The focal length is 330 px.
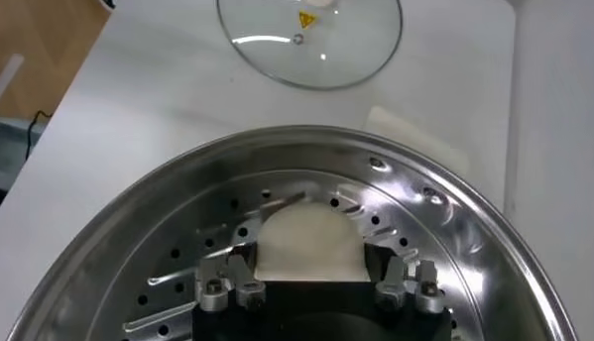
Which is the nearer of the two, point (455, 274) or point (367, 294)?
point (367, 294)

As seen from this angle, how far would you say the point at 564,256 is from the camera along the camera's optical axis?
0.34m

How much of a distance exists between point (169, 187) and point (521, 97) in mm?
517

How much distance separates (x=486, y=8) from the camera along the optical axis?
547 millimetres

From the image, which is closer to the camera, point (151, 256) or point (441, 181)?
point (441, 181)

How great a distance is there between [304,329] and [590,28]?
48.9cm

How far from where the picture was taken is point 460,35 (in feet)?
1.71

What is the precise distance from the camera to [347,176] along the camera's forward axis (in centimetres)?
24.5

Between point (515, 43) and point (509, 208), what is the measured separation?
28.5cm

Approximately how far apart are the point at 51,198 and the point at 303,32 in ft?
1.27

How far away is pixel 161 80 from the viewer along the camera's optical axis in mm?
426

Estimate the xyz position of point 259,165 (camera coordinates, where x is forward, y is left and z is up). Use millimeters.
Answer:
(230, 27, 4)

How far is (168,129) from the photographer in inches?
16.04

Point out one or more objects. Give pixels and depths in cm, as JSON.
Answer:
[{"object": "baozi", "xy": [309, 240], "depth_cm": 23.1}]

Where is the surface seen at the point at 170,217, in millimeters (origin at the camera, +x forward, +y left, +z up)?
(220, 86, -32)

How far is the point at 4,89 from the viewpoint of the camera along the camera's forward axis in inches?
45.27

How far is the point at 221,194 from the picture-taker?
0.24 meters
